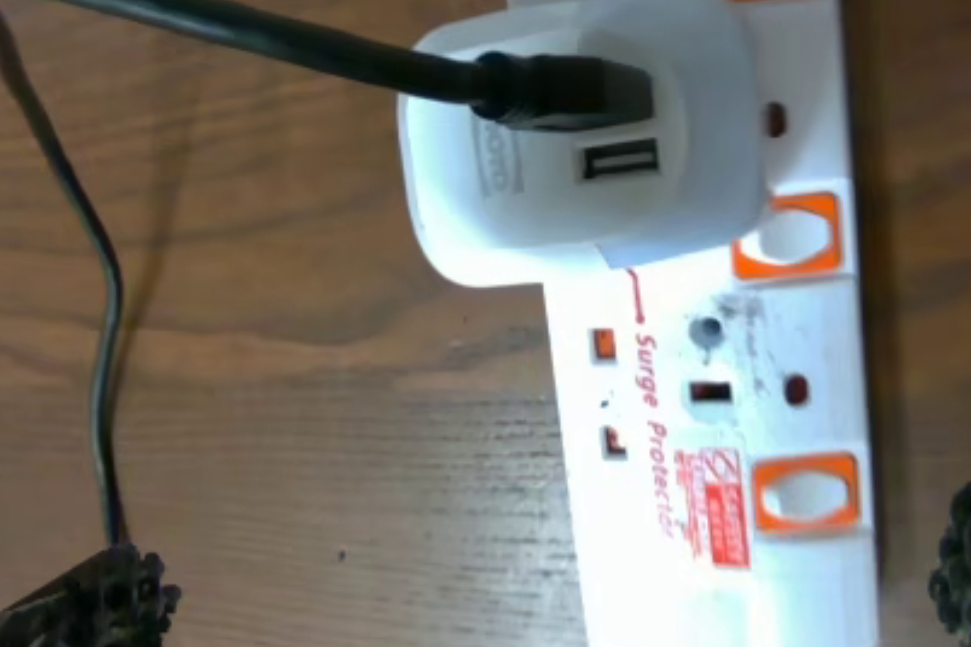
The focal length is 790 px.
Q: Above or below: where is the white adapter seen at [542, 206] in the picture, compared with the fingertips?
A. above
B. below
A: A. above
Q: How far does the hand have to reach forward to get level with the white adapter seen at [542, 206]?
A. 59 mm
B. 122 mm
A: A. 59 mm
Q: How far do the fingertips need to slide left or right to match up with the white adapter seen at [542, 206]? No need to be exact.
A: right by 4 mm
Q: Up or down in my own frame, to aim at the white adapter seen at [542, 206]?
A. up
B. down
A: A. up
